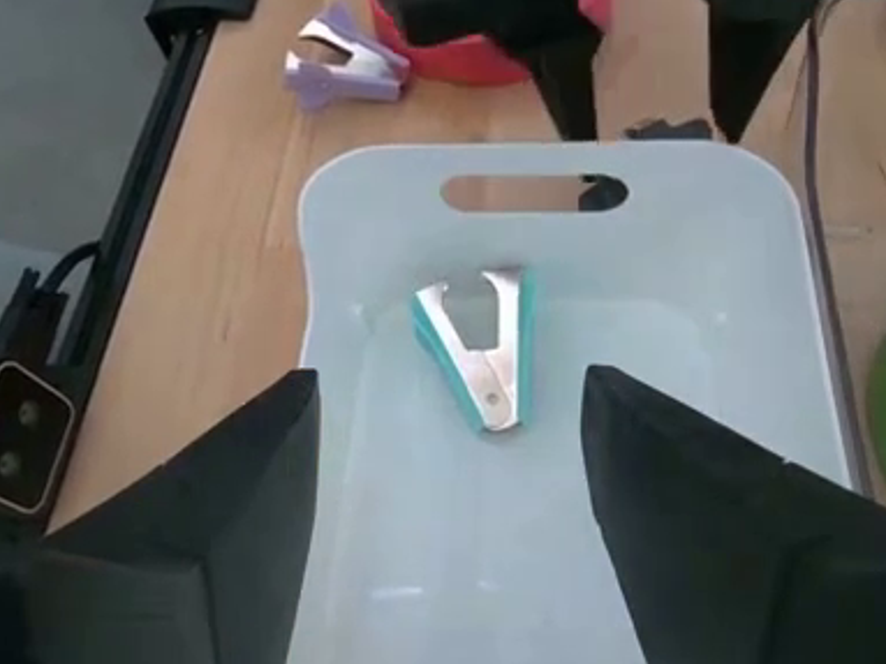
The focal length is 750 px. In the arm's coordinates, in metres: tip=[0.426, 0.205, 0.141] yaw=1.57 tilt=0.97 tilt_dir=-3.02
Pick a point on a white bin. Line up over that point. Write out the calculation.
White bin: pixel (463, 591)
Going straight down, the gripper lands at: (506, 598)
Offset right in the image ≈ -0.013 m
Offset up in the image ≈ 0.003 m
Image right, in the arm's axes = (cos(yaw), sin(yaw)) = (cos(1.57), sin(1.57)) = (0.001, 1.000)
Image up, in the arm's axes = (-sin(yaw), cos(yaw)) = (-1.000, 0.001)
Move = offset right × image right + offset up × image up = -0.013 × (0.001, 1.000) + 0.003 × (-1.000, 0.001) = (-0.003, -0.013) m
Target = tip + move = (0.426, 0.205) + (-0.003, -0.013) = (0.423, 0.192) m
Length of the move = √((-0.003)² + (-0.013)²) = 0.013 m
Lined up already (within 0.02 m)? 0.013 < 0.02, so yes
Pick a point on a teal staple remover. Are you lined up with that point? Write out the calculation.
Teal staple remover: pixel (489, 373)
Going straight down, the gripper lands at: (506, 598)
Offset right in the image ≈ 0.001 m
Offset up in the image ≈ 0.068 m
Image right, in the arm's axes = (cos(yaw), sin(yaw)) = (cos(1.57), sin(1.57)) = (0.001, 1.000)
Image up, in the arm's axes = (-sin(yaw), cos(yaw)) = (-1.000, 0.001)
Move = offset right × image right + offset up × image up = 0.001 × (0.001, 1.000) + 0.068 × (-1.000, 0.001) = (-0.068, 0.001) m
Target = tip + move = (0.426, 0.205) + (-0.068, 0.001) = (0.358, 0.206) m
Length of the move = √((-0.068)² + 0.001²) = 0.068 m
Lined up (within 0.02 m)? 0.068 ≥ 0.02, so no
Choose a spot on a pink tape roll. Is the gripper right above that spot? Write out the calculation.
Pink tape roll: pixel (468, 61)
Going straight down, the gripper lands at: (506, 598)
Offset right in the image ≈ 0.003 m
Offset up in the image ≈ 0.222 m
Image right, in the arm's axes = (cos(yaw), sin(yaw)) = (cos(1.57), sin(1.57)) = (0.001, 1.000)
Image up, in the arm's axes = (-sin(yaw), cos(yaw)) = (-1.000, 0.001)
Move = offset right × image right + offset up × image up = 0.003 × (0.001, 1.000) + 0.222 × (-1.000, 0.001) = (-0.222, 0.003) m
Target = tip + move = (0.426, 0.205) + (-0.222, 0.003) = (0.204, 0.208) m
Length of the move = √((-0.222)² + 0.003²) = 0.222 m
Lined up (within 0.02 m)? 0.222 ≥ 0.02, so no
